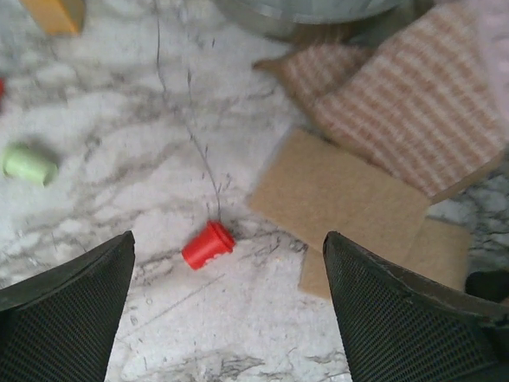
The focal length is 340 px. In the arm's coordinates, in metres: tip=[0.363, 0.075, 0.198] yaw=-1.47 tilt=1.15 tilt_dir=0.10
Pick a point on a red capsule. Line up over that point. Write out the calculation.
Red capsule: pixel (209, 245)
Spot straight below the gripper: (229, 271)
Error right in the image ≈ -0.017 m
Error up in the image ≈ 0.021 m
Image right, in the arm's axes = (cos(yaw), sin(yaw)) = (cos(-1.47), sin(-1.47)) = (0.101, -0.995)
Image up, in the arm's axes = (-sin(yaw), cos(yaw)) = (0.995, 0.101)
Move = error right × image right + error up × image up = -0.017 × (0.101, -0.995) + 0.021 × (0.995, 0.101) = (0.019, 0.019) m
Target = tip + move = (0.363, 0.075) + (0.019, 0.019) = (0.382, 0.094) m
Length of the move = √(0.019² + 0.019²) = 0.027 m
Lined up before the move (within 0.02 m)? 0.027 ≥ 0.02, so no
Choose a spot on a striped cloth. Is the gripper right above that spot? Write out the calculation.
Striped cloth: pixel (405, 105)
Spot straight below the gripper: (229, 271)
Error right in the image ≈ 0.158 m
Error up in the image ≈ 0.143 m
Image right, in the arm's axes = (cos(yaw), sin(yaw)) = (cos(-1.47), sin(-1.47)) = (0.101, -0.995)
Image up, in the arm's axes = (-sin(yaw), cos(yaw)) = (0.995, 0.101)
Move = error right × image right + error up × image up = 0.158 × (0.101, -0.995) + 0.143 × (0.995, 0.101) = (0.158, -0.143) m
Target = tip + move = (0.363, 0.075) + (0.158, -0.143) = (0.521, -0.068) m
Length of the move = √(0.158² + (-0.143)²) = 0.213 m
Lined up (within 0.02 m)? 0.213 ≥ 0.02, so no
